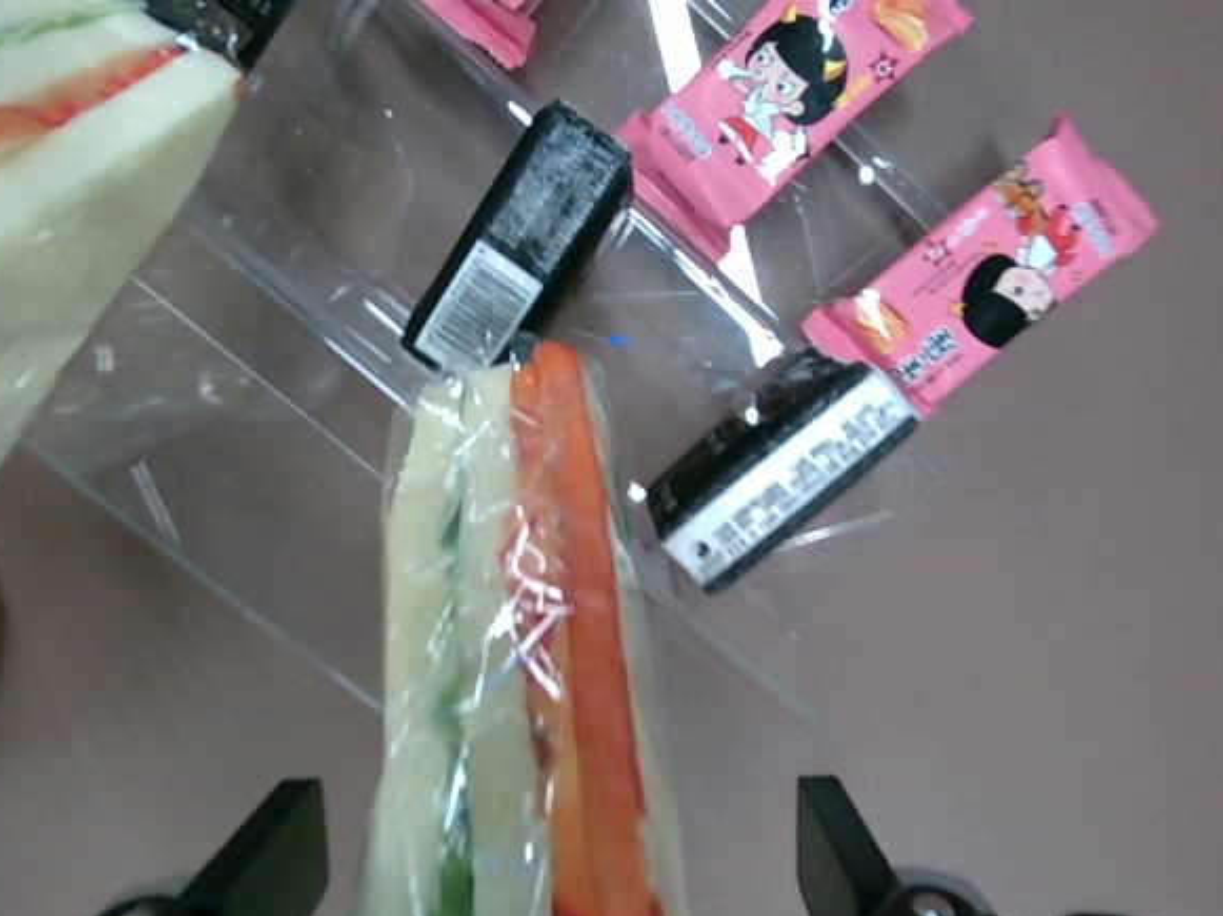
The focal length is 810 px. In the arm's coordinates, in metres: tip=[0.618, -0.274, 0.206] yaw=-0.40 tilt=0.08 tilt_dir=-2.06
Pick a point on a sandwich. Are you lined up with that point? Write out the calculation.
Sandwich: at (516, 719)
Where the gripper would land: (568, 785)
Error right in the image ≈ -0.009 m
Error up in the image ≈ 0.016 m
Image right, in the arm's axes = (cos(yaw), sin(yaw)) = (cos(-0.40), sin(-0.40)) = (0.921, -0.389)
Image up, in the arm's axes = (-sin(yaw), cos(yaw)) = (0.389, 0.921)
Move = error right * image right + error up * image up = -0.009 * (0.921, -0.389) + 0.016 * (0.389, 0.921) = (-0.002, 0.018) m
New position = tip + move = (0.618, -0.274) + (-0.002, 0.018) = (0.616, -0.256) m
Distance to move = sqrt((-0.002)^2 + 0.018^2) = 0.018 m
Lined up (within 0.02 m)? 0.018 < 0.02, so yes
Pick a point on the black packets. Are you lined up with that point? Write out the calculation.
Black packets: at (523, 234)
Where the gripper would land: (568, 785)
Error right in the image ≈ -0.012 m
Error up in the image ≈ 0.109 m
Image right, in the arm's axes = (cos(yaw), sin(yaw)) = (cos(-0.40), sin(-0.40)) = (0.921, -0.389)
Image up, in the arm's axes = (-sin(yaw), cos(yaw)) = (0.389, 0.921)
Move = error right * image right + error up * image up = -0.012 * (0.921, -0.389) + 0.109 * (0.389, 0.921) = (0.031, 0.105) m
New position = tip + move = (0.618, -0.274) + (0.031, 0.105) = (0.649, -0.169) m
Distance to move = sqrt(0.031^2 + 0.105^2) = 0.109 m
Lined up (within 0.02 m)? 0.109 >= 0.02, so no
